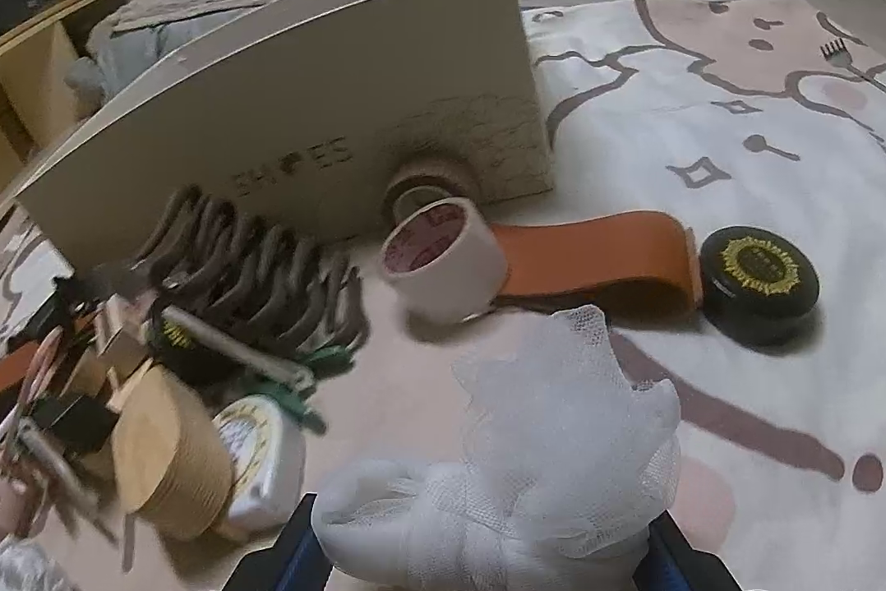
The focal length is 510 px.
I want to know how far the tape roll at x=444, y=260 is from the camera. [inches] 6.8 in.
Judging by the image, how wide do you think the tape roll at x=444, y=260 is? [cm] 4.1 cm.
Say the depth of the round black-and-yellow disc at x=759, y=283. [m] 0.157 m.
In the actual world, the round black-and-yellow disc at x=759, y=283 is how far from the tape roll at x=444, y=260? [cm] 11.1 cm.
